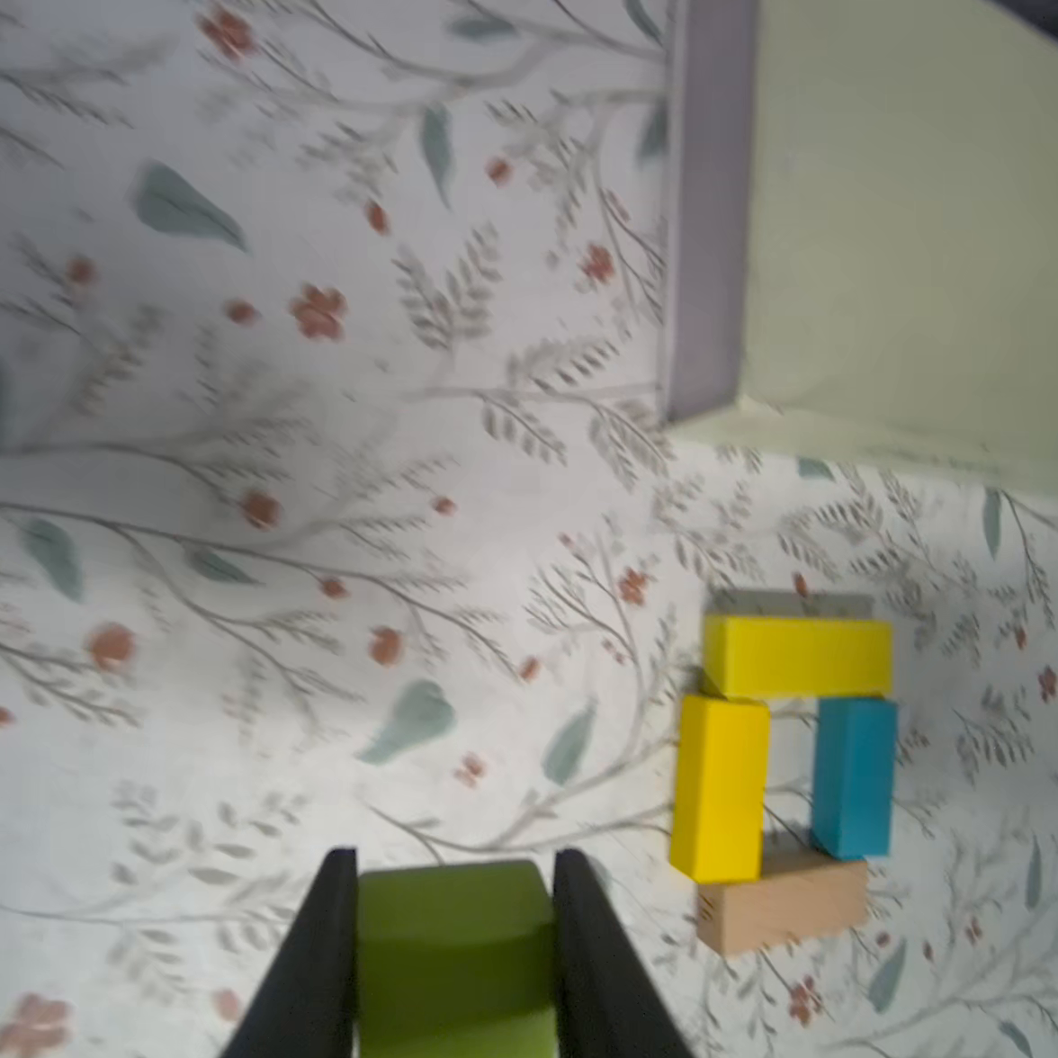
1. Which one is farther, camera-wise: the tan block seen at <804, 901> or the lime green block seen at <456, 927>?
The tan block.
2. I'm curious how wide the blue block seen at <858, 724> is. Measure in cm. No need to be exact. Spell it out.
Three centimetres.
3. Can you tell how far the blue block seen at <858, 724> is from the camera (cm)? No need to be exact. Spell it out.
Twenty-five centimetres.
